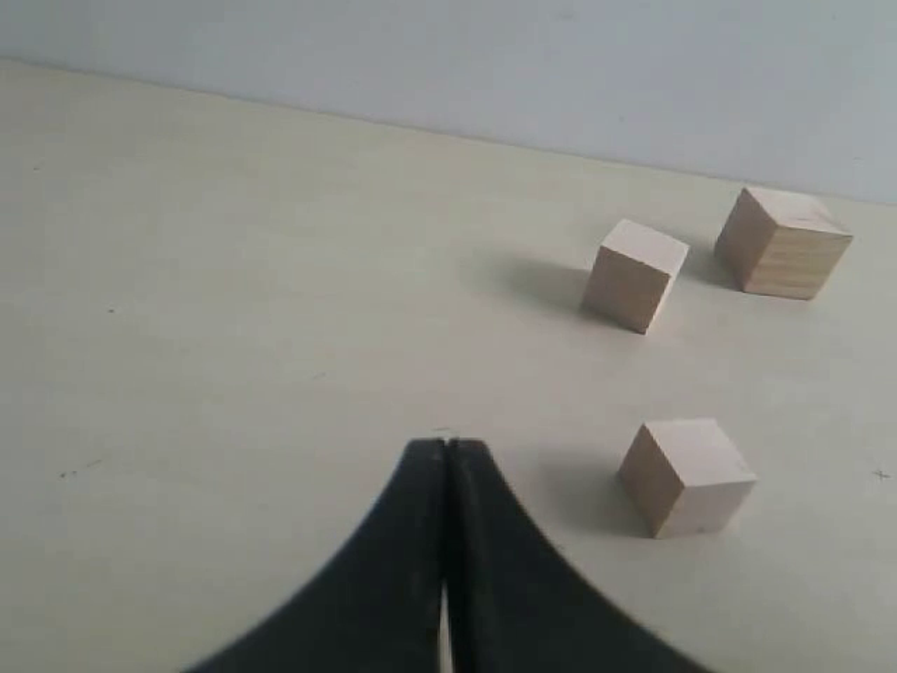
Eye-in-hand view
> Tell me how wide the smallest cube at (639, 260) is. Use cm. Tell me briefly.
Best guess: 4.9 cm.
